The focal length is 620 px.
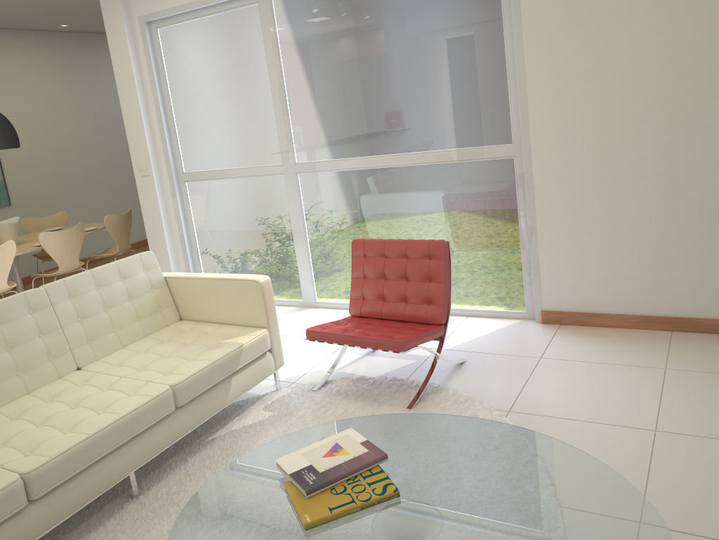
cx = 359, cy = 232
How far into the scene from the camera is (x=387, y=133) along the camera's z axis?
474 cm

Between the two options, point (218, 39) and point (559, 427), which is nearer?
point (559, 427)

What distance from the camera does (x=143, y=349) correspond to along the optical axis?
3.65 meters

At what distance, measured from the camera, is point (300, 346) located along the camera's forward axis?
458cm

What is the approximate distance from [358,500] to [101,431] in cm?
133

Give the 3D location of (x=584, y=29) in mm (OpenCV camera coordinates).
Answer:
(1393, -1257, 3848)

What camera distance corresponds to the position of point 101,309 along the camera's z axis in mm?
3650

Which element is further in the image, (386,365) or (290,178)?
(290,178)

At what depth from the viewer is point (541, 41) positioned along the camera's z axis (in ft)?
13.1

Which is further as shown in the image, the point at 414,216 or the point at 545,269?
the point at 414,216

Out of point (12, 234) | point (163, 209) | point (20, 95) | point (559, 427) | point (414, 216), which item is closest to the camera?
point (559, 427)

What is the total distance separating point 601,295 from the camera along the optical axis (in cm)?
418

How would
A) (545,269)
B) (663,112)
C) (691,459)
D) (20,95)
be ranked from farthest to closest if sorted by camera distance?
(20,95)
(545,269)
(663,112)
(691,459)

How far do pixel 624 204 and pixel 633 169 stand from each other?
9.1 inches

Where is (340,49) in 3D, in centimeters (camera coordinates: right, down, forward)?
(-14, -141, 477)

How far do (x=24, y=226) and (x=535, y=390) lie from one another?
20.6ft

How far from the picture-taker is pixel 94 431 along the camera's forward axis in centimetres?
269

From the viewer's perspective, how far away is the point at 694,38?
3.58 meters

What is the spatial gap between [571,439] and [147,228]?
14.7 feet

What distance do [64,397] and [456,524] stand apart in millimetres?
2137

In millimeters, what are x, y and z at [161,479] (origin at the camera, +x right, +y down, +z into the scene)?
(-972, 1203, 3046)

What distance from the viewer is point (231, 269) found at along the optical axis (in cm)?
586

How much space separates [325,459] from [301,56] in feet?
11.6
